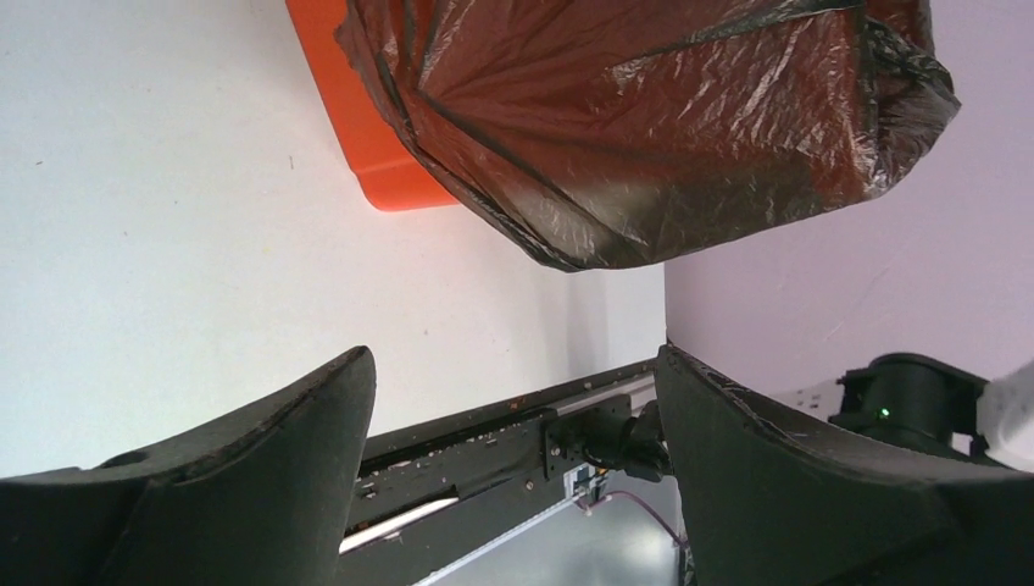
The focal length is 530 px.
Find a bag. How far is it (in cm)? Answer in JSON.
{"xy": [644, 128], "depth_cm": 19.3}
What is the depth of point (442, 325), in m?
0.534
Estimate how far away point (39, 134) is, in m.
0.308
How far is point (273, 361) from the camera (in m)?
0.409
